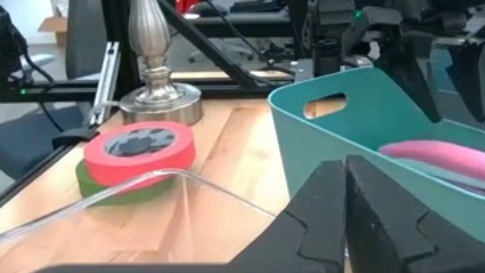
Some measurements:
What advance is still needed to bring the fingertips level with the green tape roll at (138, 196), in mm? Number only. 297
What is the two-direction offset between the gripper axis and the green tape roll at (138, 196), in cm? left 18.8 and down 20.2
